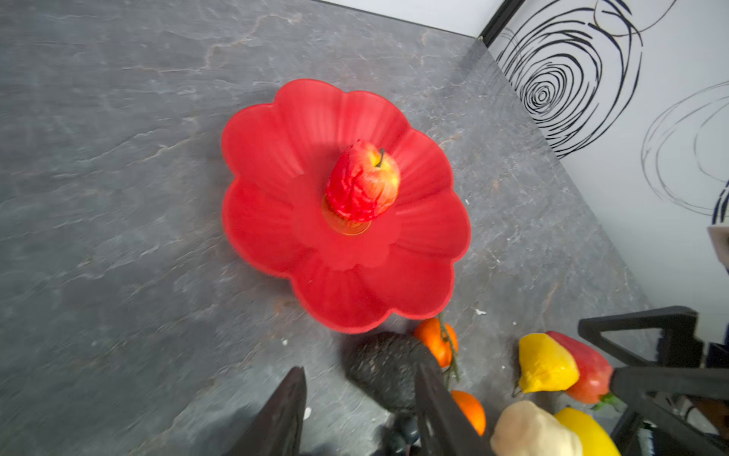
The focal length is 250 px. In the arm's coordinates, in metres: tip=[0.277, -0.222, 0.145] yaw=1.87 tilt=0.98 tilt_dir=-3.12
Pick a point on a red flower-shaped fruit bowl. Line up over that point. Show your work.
Red flower-shaped fruit bowl: at (383, 271)
Where the gripper would land: (294, 373)
Offset right in the image ≈ 0.082 m
Offset up in the image ≈ 0.088 m
Image right, in the arm's axes = (cos(yaw), sin(yaw)) = (cos(1.87), sin(1.87)) = (-0.295, 0.956)
Image up, in the arm's axes = (-sin(yaw), cos(yaw)) = (-0.956, -0.295)
Move = offset right · image right + offset up · image up = 0.082 · (-0.295, 0.956) + 0.088 · (-0.956, -0.295) = (-0.108, 0.052) m
New position = tip + move = (0.277, -0.222) + (-0.108, 0.052) = (0.169, -0.170) m
Distance to move = √((-0.108)² + 0.052²) = 0.120 m
Lined up already (within 0.02 m)? 0.120 ≥ 0.02, so no
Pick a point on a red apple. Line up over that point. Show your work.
Red apple: at (363, 184)
Where the gripper would land: (294, 373)
Offset right in the image ≈ 0.036 m
Offset up in the image ≈ 0.144 m
Image right, in the arm's axes = (cos(yaw), sin(yaw)) = (cos(1.87), sin(1.87)) = (-0.295, 0.956)
Image up, in the arm's axes = (-sin(yaw), cos(yaw)) = (-0.956, -0.295)
Move = offset right · image right + offset up · image up = 0.036 · (-0.295, 0.956) + 0.144 · (-0.956, -0.295) = (-0.148, -0.008) m
New position = tip + move = (0.277, -0.222) + (-0.148, -0.008) = (0.129, -0.230) m
Distance to move = √((-0.148)² + (-0.008)²) = 0.148 m
Lined up already (within 0.02 m)? 0.148 ≥ 0.02, so no
